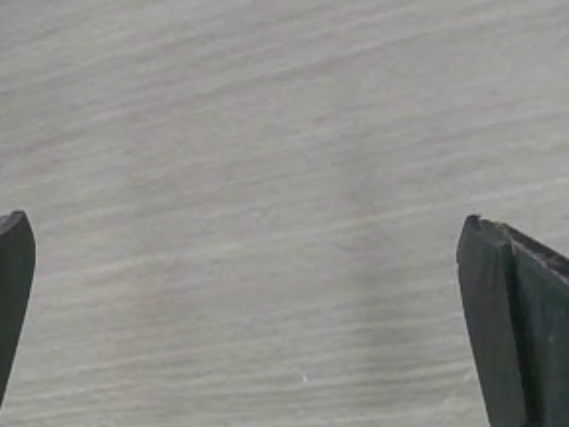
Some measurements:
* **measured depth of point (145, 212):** 39.3 cm.
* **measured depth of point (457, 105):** 35.1 cm.
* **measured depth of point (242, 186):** 37.8 cm.
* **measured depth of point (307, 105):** 37.6 cm.
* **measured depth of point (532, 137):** 33.7 cm.
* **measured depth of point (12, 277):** 14.1 cm.
